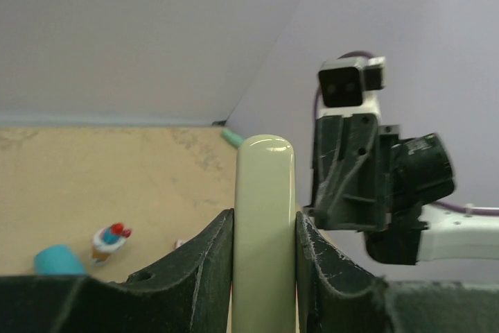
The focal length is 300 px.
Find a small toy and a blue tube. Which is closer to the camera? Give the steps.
Small toy: pixel (110, 238), depth ≈ 39.8 cm
Blue tube: pixel (57, 261), depth ≈ 35.7 cm
Compare the depths: 35.7 < 39.8
Answer: blue tube
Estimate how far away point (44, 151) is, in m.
0.51
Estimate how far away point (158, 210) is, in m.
0.56
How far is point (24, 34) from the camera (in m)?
0.46
